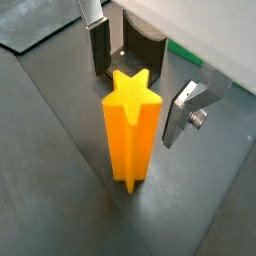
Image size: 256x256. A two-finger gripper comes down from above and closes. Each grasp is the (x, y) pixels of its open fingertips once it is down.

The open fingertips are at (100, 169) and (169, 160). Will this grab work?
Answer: No

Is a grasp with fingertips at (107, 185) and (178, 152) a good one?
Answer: No

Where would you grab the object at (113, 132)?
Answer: [[96, 119], [165, 120]]

